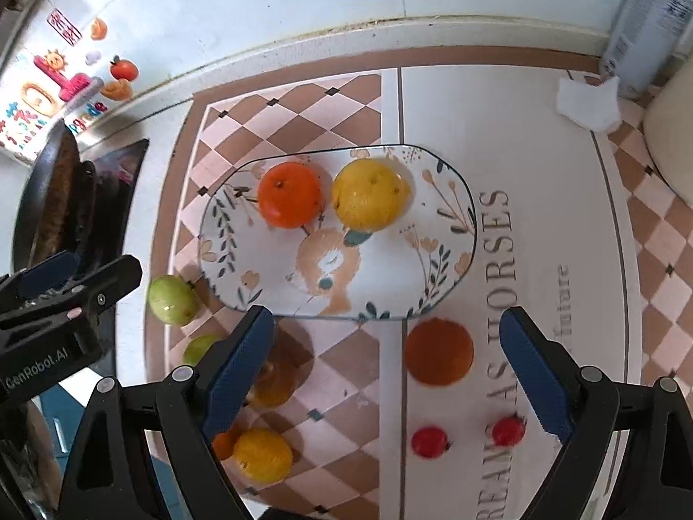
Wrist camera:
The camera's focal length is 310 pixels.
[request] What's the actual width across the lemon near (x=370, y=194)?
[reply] It's about 5.8 centimetres across.
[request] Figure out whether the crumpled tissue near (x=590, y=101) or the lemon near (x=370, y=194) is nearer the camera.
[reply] The lemon is in front.
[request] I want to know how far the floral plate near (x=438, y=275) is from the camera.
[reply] Around 25.2 centimetres.
